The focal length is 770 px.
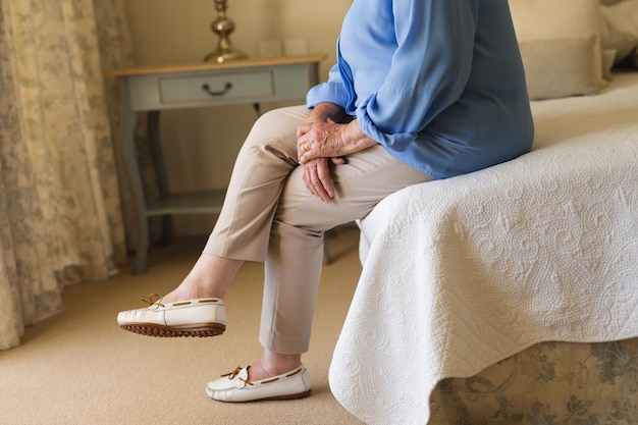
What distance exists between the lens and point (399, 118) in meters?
1.35

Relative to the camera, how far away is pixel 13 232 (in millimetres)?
2240

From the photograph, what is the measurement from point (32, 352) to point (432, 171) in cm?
130

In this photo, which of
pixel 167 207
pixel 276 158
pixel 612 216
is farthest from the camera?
pixel 167 207

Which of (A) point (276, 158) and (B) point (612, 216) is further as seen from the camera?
(A) point (276, 158)

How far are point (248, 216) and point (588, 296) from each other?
66 centimetres

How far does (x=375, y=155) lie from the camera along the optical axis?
4.82 ft

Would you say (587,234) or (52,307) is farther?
(52,307)

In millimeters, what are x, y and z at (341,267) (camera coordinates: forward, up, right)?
(2752, -197, 82)

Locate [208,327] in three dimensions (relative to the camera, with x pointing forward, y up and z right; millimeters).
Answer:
(1506, -226, -217)

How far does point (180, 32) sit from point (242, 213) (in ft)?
6.23

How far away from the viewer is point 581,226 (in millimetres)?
1322

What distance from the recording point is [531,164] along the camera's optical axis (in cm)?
139

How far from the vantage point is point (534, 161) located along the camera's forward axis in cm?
140

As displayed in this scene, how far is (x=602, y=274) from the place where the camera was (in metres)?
1.32

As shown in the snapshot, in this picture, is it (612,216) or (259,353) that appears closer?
(612,216)

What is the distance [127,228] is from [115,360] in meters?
1.14

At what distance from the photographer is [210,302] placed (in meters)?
1.53

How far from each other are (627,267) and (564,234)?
12 cm

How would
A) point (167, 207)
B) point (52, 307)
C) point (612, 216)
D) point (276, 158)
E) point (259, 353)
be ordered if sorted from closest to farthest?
point (612, 216)
point (276, 158)
point (259, 353)
point (52, 307)
point (167, 207)

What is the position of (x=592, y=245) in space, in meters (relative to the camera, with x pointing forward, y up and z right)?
(1.32, -0.06, 0.47)

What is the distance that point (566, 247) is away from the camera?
132cm

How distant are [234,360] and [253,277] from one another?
737mm
